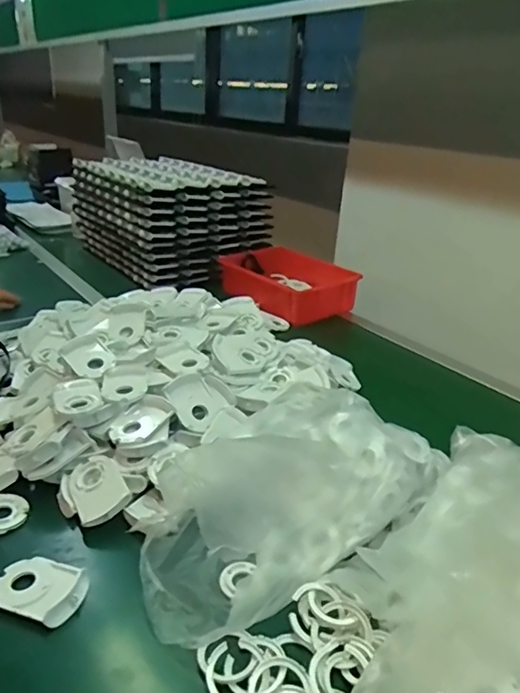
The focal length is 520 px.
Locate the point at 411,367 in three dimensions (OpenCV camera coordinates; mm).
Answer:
(354, 50, 1204)

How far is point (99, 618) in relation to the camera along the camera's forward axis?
1.542 ft

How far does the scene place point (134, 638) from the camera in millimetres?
450

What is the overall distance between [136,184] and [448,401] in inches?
34.14

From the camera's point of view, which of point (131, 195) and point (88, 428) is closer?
point (88, 428)

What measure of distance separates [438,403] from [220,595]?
2.675 feet

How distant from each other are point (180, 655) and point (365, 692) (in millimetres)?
156

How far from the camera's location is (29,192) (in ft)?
8.02

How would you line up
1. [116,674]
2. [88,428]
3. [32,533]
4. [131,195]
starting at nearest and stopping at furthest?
[116,674] → [32,533] → [88,428] → [131,195]

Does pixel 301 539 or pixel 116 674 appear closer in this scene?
pixel 116 674

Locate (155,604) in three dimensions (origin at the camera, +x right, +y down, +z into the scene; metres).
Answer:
(-0.096, 0.237, 0.475)

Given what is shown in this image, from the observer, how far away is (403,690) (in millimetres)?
376

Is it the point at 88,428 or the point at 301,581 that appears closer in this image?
the point at 301,581

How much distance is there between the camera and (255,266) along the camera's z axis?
1352 millimetres

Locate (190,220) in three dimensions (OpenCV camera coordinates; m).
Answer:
(-0.169, -0.307, 1.259)

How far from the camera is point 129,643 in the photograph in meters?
0.45

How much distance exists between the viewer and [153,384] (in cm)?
70.8

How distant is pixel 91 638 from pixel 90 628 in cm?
1.1

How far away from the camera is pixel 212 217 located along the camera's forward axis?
1308mm

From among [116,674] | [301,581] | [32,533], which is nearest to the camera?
[116,674]

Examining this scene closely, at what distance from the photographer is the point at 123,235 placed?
51.46 inches

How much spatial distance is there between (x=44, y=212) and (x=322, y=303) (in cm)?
133.1

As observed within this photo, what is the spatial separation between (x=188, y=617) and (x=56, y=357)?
48.0 cm
